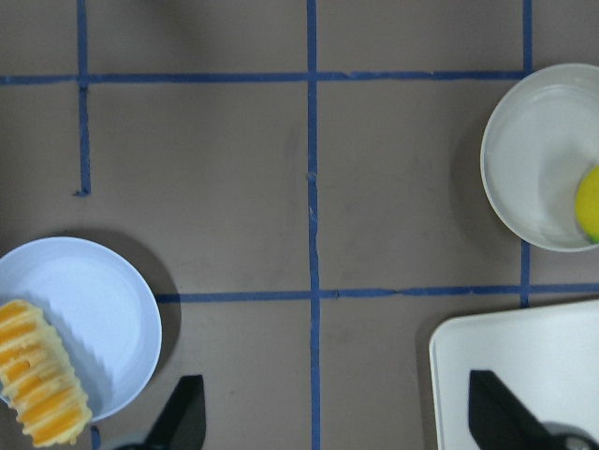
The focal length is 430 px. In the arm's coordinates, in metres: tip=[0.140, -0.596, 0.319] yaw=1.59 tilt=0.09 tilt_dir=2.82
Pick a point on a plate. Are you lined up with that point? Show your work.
Plate: at (98, 302)
Where the gripper would land: (305, 275)
Gap right in the image: about -0.226 m
Gap up in the image: about -0.025 m
Image right, in the arm's axes = (cos(yaw), sin(yaw)) = (cos(1.59), sin(1.59)) = (-0.019, 1.000)
Image up, in the arm's axes = (-sin(yaw), cos(yaw)) = (-1.000, -0.019)
Move = gap right * image right + gap up * image up = -0.226 * (-0.019, 1.000) + (-0.025) * (-1.000, -0.019) = (0.029, -0.226) m
New position = tip + move = (0.140, -0.596) + (0.029, -0.226) = (0.169, -0.822) m
Distance to move = sqrt(0.029^2 + (-0.226)^2) = 0.228 m
Lined up (within 0.02 m)? 0.228 >= 0.02, so no
